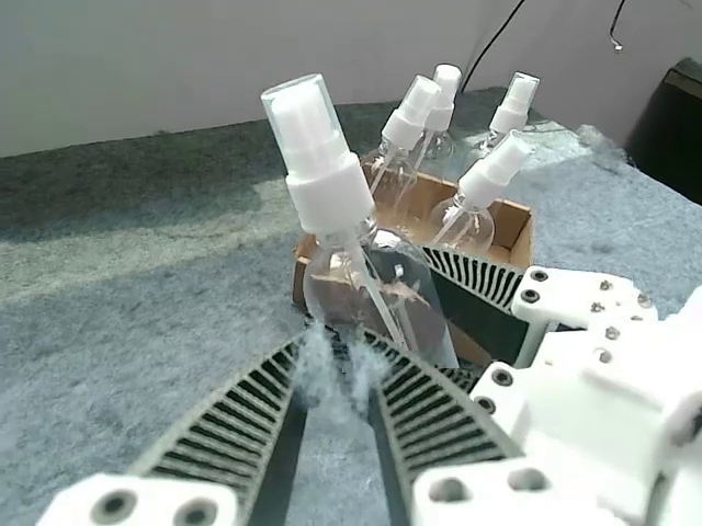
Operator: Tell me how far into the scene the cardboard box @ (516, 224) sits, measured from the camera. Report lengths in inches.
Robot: 16.6in.
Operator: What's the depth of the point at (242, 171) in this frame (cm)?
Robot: 46.7cm.
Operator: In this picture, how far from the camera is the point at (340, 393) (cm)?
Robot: 11.8cm.
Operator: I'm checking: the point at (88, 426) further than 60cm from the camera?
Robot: No.
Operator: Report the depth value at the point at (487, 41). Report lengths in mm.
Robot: 661mm.
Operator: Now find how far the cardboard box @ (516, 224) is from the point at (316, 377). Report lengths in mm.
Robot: 344mm.
